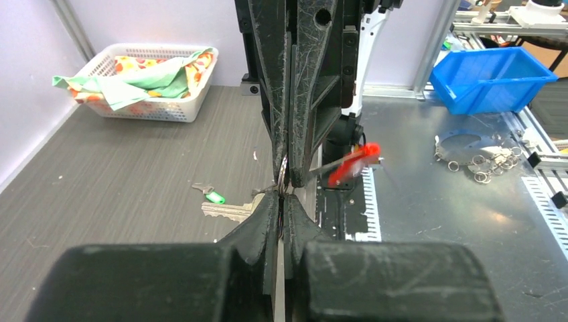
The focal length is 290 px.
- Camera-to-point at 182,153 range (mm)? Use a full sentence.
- The estimated depth of the point at 182,153 from the camera is 715 millimetres.
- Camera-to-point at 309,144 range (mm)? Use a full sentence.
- The estimated depth of the point at 309,144 from the camera is 144 millimetres.
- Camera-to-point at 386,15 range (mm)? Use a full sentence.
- The estimated depth of the point at 386,15 from the camera is 484 millimetres.
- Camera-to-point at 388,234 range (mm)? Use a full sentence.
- The estimated depth of the point at 388,234 from the camera is 563 millimetres.
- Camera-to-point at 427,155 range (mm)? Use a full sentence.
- The estimated depth of the point at 427,155 from the camera is 705 millimetres.
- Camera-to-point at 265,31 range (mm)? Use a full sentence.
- The estimated depth of the point at 265,31 from the camera is 144 millimetres.
